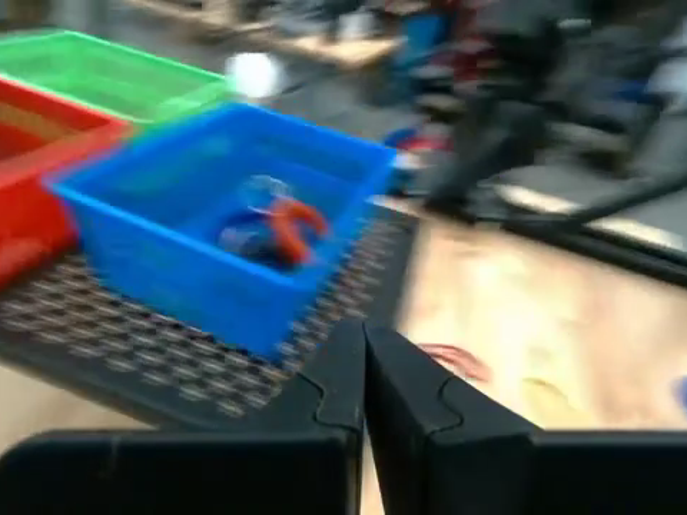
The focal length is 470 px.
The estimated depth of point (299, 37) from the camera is 1826 mm.
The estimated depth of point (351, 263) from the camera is 274 mm.
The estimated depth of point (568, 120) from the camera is 349 mm.
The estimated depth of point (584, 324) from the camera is 524 mm.
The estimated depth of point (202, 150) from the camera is 257 mm.
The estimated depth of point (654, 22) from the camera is 341 mm.
